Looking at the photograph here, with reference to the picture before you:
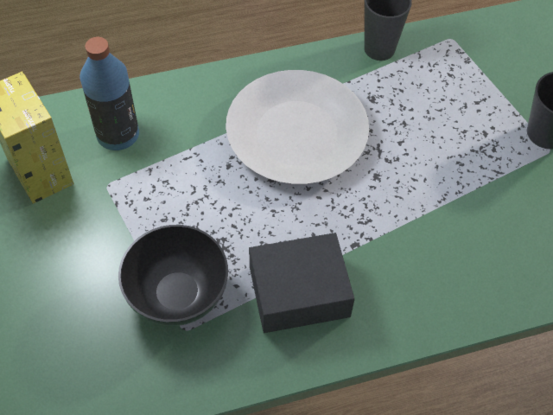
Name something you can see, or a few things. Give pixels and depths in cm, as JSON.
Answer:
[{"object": "cup", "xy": [384, 28], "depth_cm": 128.3}, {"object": "bowl", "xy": [173, 275], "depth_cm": 113.8}, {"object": "box", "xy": [27, 136], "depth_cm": 108.7}]

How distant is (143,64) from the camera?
2.561 m

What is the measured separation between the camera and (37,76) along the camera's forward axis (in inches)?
99.51

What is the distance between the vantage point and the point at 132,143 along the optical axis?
49.48 inches

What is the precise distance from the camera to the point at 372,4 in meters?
1.319

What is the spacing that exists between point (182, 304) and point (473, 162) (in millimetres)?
485

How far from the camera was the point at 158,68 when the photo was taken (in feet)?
8.375

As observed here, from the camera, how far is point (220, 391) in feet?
3.468

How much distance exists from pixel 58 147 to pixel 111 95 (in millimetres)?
102

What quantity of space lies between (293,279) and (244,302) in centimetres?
8.7

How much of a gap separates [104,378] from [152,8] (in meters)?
1.847

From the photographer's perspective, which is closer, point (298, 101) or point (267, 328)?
point (267, 328)

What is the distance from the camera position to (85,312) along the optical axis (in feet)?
3.647

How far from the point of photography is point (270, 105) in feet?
4.253

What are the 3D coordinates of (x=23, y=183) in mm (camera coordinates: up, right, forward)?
(33, -352, 1163)

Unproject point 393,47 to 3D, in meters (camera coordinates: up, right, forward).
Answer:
(0.257, 0.188, 1.337)
